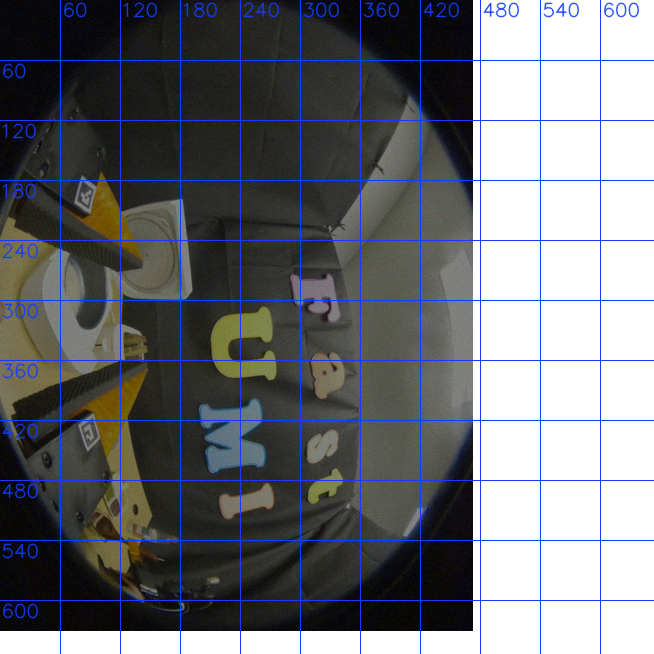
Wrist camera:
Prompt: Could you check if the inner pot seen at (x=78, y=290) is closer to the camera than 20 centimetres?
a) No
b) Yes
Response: a

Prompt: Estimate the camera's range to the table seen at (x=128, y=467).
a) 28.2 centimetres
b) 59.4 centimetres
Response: b

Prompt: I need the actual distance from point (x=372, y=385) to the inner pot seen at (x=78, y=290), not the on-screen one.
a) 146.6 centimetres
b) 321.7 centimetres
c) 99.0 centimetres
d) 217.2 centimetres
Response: b

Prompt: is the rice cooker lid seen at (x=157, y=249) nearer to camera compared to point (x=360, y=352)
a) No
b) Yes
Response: b

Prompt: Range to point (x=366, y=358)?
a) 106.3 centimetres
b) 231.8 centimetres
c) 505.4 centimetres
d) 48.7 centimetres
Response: b

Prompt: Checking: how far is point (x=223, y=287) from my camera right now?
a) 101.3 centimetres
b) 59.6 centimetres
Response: a

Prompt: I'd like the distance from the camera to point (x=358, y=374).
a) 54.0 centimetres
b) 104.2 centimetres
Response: b

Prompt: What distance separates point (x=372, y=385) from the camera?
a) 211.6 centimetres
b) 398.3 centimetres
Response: a

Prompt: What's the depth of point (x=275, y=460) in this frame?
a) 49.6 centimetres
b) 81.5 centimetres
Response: b

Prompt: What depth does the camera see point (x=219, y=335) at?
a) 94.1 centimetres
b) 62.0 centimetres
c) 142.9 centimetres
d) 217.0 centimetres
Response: a

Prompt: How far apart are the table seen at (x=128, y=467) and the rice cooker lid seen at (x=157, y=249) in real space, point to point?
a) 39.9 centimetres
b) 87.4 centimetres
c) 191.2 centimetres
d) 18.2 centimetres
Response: b

